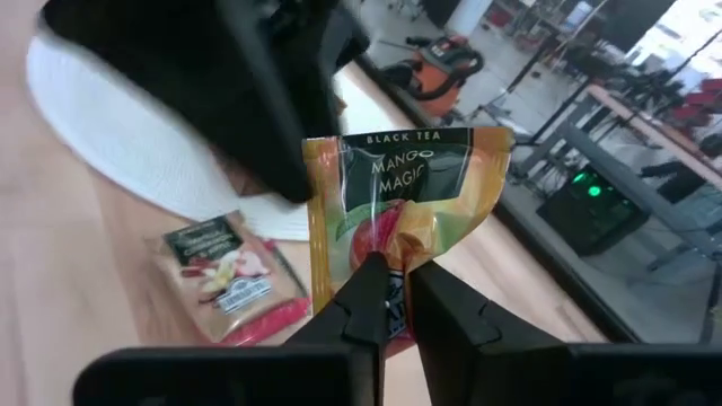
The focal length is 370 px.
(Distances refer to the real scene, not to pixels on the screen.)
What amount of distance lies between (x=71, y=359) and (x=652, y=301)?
3270mm

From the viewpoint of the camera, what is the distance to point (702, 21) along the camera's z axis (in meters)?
2.27

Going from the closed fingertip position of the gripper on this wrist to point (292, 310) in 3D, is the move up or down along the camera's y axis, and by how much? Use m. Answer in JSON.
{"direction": "down", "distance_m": 0.049}

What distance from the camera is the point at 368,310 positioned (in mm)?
70

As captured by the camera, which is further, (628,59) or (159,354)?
(628,59)

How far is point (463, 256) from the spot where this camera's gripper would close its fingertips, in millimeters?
279

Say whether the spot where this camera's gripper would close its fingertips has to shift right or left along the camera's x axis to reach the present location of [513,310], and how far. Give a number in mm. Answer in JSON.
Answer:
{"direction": "right", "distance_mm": 134}

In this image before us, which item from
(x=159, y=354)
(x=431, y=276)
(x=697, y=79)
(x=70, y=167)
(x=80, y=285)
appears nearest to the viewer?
(x=159, y=354)

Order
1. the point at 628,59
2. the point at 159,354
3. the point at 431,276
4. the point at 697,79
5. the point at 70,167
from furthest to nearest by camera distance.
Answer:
1. the point at 628,59
2. the point at 697,79
3. the point at 70,167
4. the point at 431,276
5. the point at 159,354

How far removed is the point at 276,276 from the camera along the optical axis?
0.24 meters

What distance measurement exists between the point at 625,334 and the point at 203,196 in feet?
1.42

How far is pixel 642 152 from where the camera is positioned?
95.44 inches

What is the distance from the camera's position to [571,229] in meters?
2.50

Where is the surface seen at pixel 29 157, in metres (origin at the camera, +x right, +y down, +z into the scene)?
(-0.207, -0.030, 0.226)

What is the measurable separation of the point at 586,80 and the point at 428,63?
49.02 inches

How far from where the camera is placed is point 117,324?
186mm

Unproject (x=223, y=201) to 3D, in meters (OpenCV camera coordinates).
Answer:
(-0.103, -0.003, 0.272)

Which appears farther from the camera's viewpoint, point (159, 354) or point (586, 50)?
point (586, 50)

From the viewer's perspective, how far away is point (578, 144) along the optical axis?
102.69 inches

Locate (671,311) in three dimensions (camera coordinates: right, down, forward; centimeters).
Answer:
(219.3, 75.9, 256.4)

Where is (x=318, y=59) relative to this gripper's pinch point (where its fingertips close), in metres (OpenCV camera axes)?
(-0.028, -0.076, 0.036)

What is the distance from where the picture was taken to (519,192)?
9.141ft

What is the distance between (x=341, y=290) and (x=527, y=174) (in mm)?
3163

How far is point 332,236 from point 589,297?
0.40 m

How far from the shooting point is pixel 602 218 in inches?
93.30

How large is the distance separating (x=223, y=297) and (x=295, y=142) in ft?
0.46

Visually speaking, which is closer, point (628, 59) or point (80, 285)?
point (80, 285)
